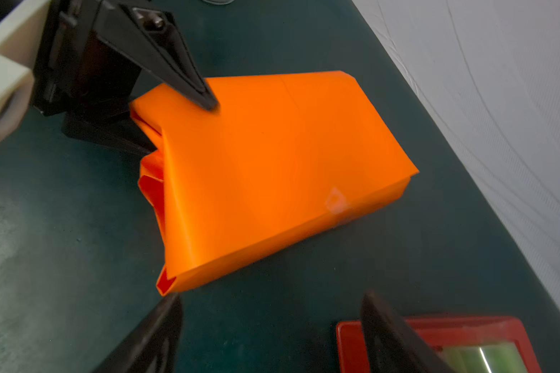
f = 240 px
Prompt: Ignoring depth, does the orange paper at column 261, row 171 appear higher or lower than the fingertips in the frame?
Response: Higher

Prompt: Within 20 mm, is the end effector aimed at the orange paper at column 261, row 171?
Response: Yes

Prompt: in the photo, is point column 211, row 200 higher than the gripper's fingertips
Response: Yes

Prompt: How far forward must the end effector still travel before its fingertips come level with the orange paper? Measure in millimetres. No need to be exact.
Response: 96

